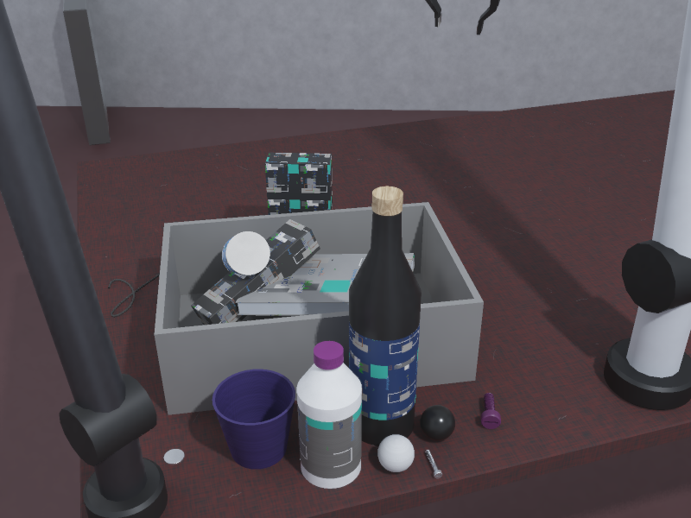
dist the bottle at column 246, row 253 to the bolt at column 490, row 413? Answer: Approx. 354mm.
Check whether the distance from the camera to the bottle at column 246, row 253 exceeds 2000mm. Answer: No.
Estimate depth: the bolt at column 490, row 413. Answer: Approx. 873mm.
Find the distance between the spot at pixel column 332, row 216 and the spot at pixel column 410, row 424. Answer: Approx. 347mm.
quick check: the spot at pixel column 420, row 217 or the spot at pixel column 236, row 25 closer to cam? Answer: The spot at pixel column 420, row 217.
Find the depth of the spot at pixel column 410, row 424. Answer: Approx. 869mm.
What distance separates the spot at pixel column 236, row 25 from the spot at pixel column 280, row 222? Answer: Approx. 3158mm.
